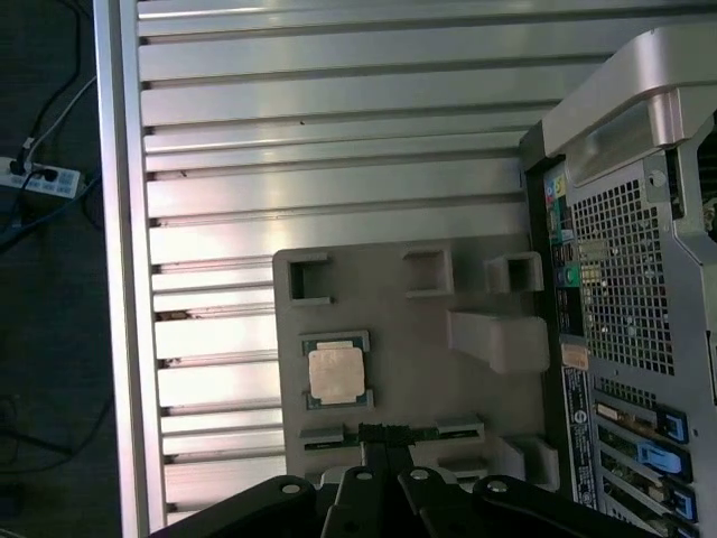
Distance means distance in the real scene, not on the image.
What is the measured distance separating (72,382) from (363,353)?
1.110 m

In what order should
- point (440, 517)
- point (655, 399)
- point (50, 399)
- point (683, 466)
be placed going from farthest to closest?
point (50, 399) > point (655, 399) > point (683, 466) > point (440, 517)

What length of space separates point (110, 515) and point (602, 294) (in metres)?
1.328

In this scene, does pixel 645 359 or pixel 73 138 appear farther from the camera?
pixel 73 138

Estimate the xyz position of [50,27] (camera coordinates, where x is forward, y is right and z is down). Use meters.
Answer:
(1.189, -0.834, -0.670)

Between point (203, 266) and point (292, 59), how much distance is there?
19.3 centimetres

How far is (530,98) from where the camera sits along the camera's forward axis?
0.384 meters

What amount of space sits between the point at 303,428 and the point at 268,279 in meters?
0.126

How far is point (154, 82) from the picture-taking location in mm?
378

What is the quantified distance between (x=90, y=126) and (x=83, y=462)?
0.889m

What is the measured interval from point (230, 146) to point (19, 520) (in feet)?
4.342

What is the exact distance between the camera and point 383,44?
1.257ft

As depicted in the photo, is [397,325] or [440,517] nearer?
[440,517]

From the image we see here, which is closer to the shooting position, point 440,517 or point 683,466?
point 440,517

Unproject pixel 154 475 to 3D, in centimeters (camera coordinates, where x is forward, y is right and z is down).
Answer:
(36.3, -16.9, 16.6)

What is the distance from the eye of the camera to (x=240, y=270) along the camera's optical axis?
37.3 cm

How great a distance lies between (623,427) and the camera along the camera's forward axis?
0.979 ft

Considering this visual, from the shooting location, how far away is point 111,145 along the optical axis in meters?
0.371

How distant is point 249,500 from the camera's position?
0.102m

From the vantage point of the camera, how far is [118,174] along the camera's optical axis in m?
0.371

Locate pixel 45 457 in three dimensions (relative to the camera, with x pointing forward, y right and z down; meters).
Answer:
(1.142, -0.817, 0.478)

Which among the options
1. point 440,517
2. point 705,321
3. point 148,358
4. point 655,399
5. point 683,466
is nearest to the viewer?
point 440,517

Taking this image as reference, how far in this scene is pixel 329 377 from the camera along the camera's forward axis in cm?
35.0
